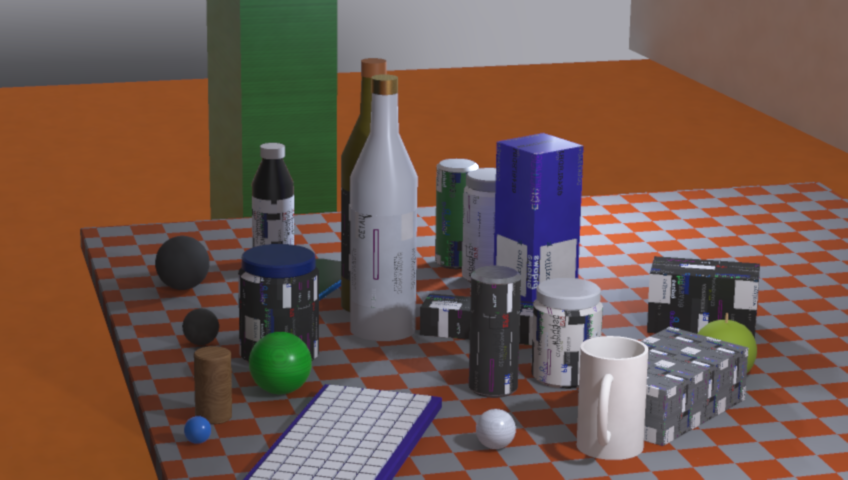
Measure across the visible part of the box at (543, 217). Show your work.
Real size ≈ 10.0 cm
Endpoints: (495, 216), (580, 218)
Size in the image = √((580 - 495)² + (218 - 216)²) = 85 px
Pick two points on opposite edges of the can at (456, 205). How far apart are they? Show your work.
Real size ≈ 13.9 cm
Endpoints: (455, 268), (457, 159)
Size in the image = √((457 - 455)² + (268 - 159)²) = 109 px
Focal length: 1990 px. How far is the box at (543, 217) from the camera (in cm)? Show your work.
Depth = focal length · real size / size in the image = 1990 · 10.0 / 85 = 234.1 cm
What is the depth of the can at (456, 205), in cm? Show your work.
Depth = focal length · real size / size in the image = 1990 · 13.9 / 109 = 253.8 cm
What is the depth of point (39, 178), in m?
5.492
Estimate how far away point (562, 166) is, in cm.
229.3
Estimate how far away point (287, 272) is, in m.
2.162
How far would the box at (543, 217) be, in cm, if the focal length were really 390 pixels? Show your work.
Depth = focal length · real size / size in the image = 390 · 10.0 / 85 = 45.9 cm
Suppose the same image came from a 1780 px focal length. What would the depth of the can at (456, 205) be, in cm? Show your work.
Depth = focal length · real size / size in the image = 1780 · 13.9 / 109 = 227.0 cm
